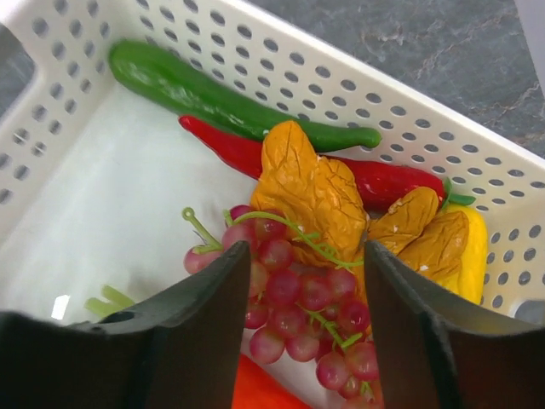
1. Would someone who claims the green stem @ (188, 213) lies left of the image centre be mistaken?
no
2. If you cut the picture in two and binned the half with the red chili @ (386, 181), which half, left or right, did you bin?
right
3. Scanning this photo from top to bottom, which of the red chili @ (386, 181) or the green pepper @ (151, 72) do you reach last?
the red chili
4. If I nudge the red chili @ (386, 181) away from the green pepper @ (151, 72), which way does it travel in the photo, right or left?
right
